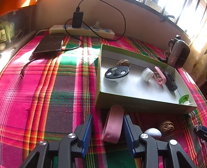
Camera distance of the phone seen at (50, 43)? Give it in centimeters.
22.5 cm
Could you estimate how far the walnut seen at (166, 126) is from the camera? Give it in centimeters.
11.7 cm
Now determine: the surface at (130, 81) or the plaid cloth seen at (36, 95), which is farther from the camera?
the surface at (130, 81)
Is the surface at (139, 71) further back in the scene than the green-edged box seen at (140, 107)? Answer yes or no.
yes
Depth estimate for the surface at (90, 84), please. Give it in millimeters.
171 mm
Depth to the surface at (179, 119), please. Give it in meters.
0.158 m
